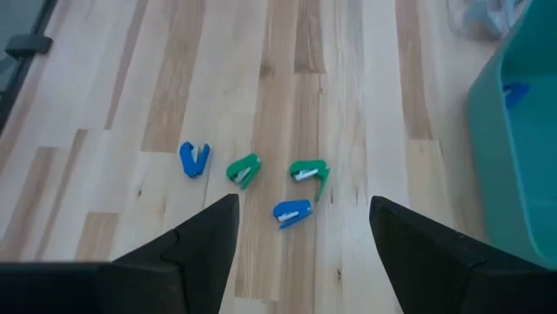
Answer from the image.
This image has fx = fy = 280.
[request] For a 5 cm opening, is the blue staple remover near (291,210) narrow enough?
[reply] yes
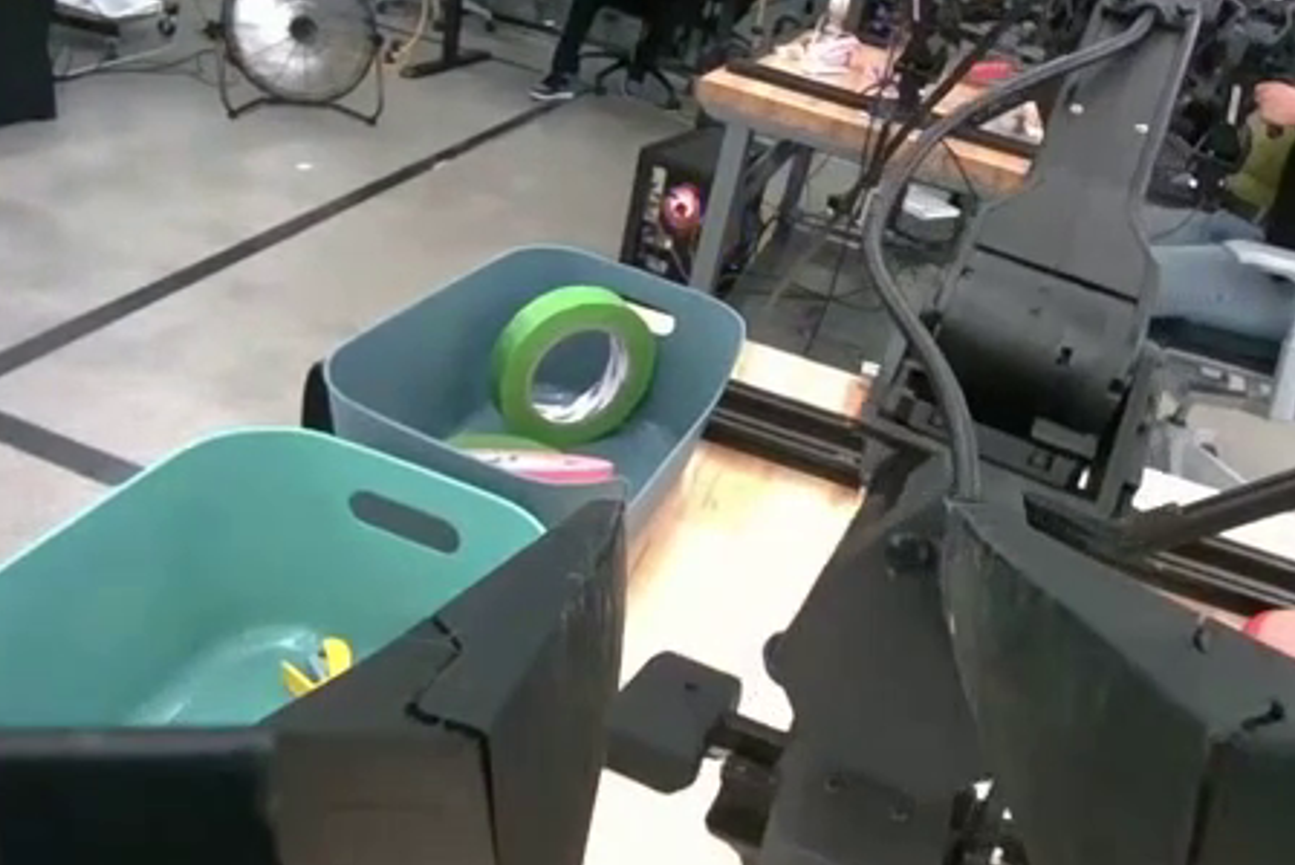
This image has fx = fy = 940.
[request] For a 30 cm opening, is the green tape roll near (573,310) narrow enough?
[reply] yes
